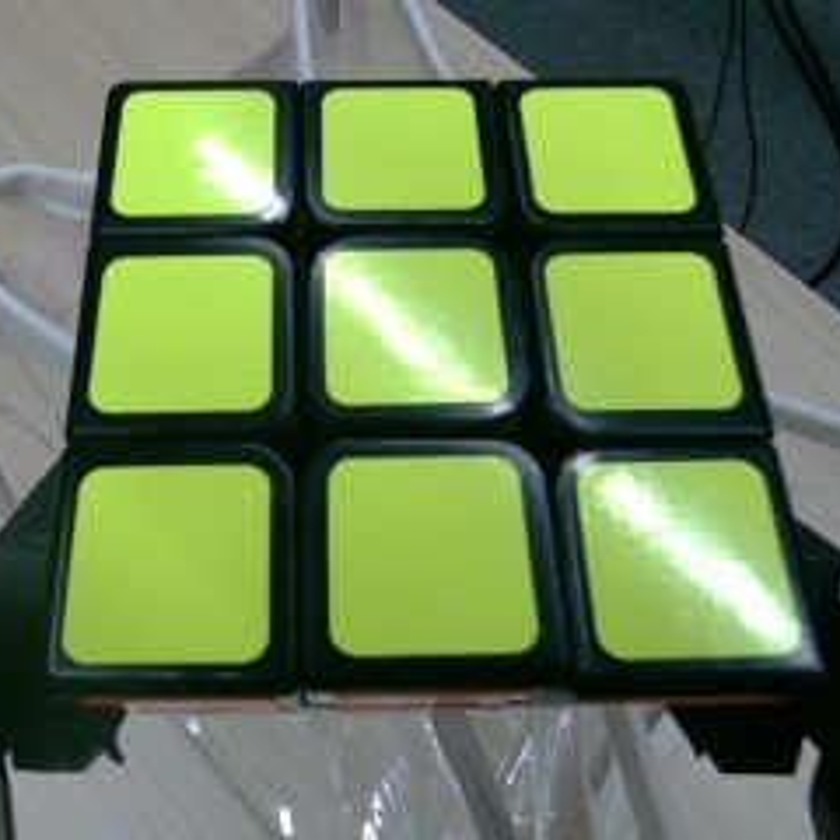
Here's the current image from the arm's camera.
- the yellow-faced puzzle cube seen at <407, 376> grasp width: 66 millimetres
